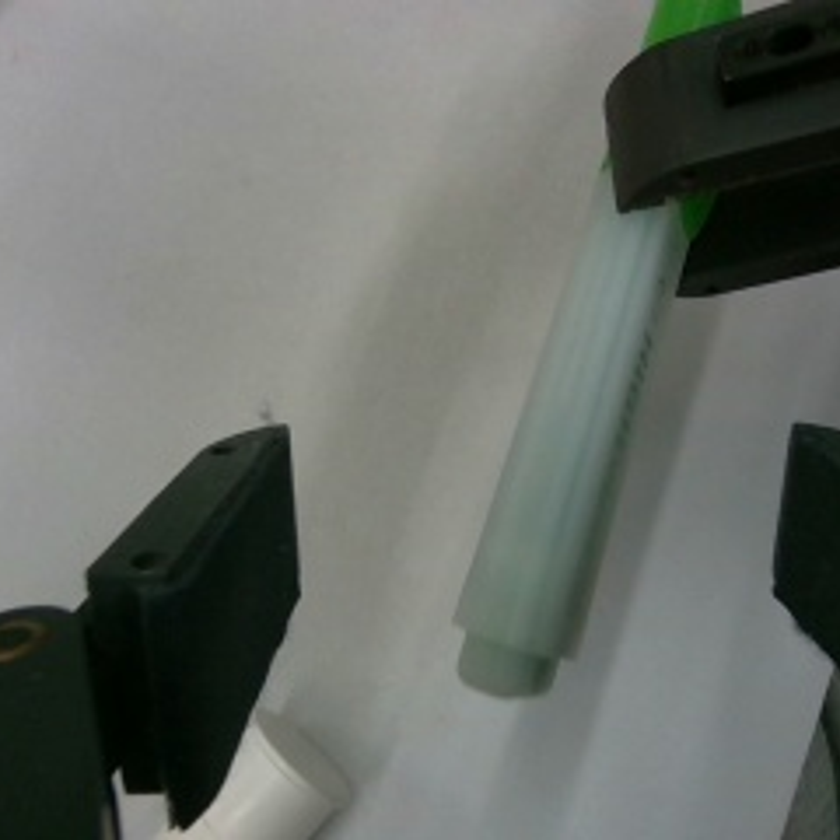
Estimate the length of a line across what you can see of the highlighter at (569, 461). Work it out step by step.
Real span ≈ 7.3 cm
Endpoints: (495, 693), (651, 210)
Apparent span = √((651 − 495)² + (693 − 210)²) = 508 px
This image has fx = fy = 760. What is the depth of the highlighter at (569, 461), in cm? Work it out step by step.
Depth = focal length × real span ÷ apparent span = 760 × 7.3 ÷ 508 = 10.9 cm
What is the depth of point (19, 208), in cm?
19.9
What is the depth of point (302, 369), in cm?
19.0
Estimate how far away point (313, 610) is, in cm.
17.3
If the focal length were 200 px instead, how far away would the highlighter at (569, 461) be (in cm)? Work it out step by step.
Depth = focal length × real span ÷ apparent span = 200 × 7.3 ÷ 508 = 2.9 cm
